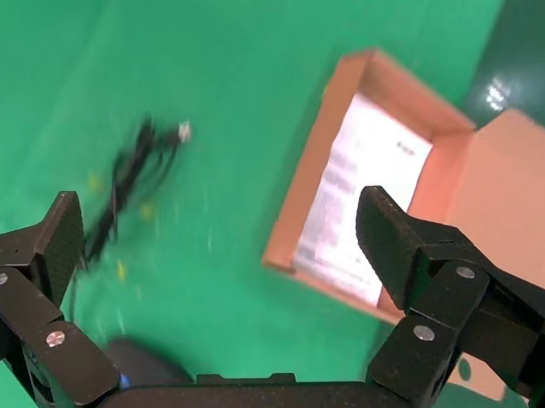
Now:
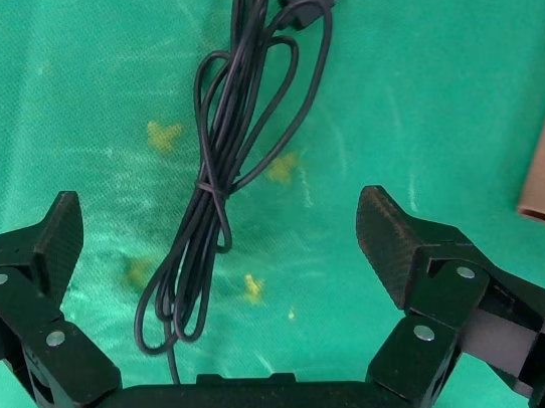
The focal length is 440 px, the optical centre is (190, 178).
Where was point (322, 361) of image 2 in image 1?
[154, 325]
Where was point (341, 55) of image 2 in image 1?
[182, 166]
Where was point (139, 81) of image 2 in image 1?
[89, 157]
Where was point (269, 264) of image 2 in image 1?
[134, 261]
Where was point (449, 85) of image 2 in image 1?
[232, 190]
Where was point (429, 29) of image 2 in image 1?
[224, 163]
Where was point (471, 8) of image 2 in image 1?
[243, 158]
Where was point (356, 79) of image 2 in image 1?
[188, 178]
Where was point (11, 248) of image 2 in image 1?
on the gripper
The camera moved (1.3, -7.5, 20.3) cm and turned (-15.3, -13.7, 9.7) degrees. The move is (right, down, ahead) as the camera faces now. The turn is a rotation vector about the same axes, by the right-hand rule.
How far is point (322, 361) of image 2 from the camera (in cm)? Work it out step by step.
In image 1: (154, 325)
Lens distortion: small
Without the rotation = (154, 325) rotated by (15.3, 13.7, -9.7) degrees = (274, 199)
Shift in y = 199 − 361 = -162 px
Pixels from centre = 199 − 178 = 21 px
Depth = (focal length × move down − pixels from centre × move ahead) / shift = (440 × (-7.5) − 21 × 20.3) / (-162) = (-3300 − 426.3) / (-162) = -3726.3 / (-162) = 23.0 cm
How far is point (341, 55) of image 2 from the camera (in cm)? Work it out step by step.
In image 1: (182, 166)
Lens distortion: small
Without the rotation = (182, 166) rotated by (15.3, 13.7, -9.7) degrees = (278, 35)
Shift in x = 278 − 341 = -63 px
Pixels from centre = 278 − 190 = 88 px
Depth = (focal length × move right − pixels from centre × move ahead) / shift = (440 × 1.3 − 88 × 20.3) / (-63) = (572 − 1786.4) / (-63) = -1214.4 / (-63) = 19.3 cm
